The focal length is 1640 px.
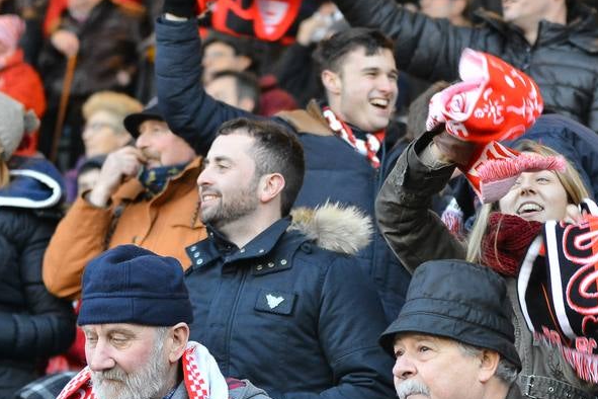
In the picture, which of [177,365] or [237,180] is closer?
[177,365]

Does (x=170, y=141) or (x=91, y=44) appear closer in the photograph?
(x=170, y=141)

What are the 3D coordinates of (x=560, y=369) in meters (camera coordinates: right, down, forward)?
(0.70, 0.46, 4.39)

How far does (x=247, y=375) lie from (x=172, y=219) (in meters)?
1.16

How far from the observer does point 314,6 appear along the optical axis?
379 inches

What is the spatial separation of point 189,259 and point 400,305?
73 cm

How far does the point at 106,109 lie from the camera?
771 cm

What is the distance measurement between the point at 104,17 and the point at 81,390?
21.7 ft

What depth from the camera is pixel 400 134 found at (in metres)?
6.55

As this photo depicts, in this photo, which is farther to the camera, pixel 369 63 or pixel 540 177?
pixel 369 63

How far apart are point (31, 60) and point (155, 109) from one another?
4.51 m

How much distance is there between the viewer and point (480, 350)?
149 inches

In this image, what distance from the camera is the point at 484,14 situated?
6.35 metres

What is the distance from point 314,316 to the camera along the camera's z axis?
4890 millimetres

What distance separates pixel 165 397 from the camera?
4.06 metres

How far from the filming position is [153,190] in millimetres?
5994

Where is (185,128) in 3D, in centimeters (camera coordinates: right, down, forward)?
(-40, -25, 584)

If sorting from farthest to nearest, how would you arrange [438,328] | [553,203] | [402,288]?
[402,288]
[553,203]
[438,328]

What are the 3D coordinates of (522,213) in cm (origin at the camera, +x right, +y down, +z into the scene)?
(62, 4, 454)

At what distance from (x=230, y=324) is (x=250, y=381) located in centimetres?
22

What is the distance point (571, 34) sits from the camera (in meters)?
6.25

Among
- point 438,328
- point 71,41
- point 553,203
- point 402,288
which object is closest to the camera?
point 438,328

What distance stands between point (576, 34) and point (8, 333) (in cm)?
239
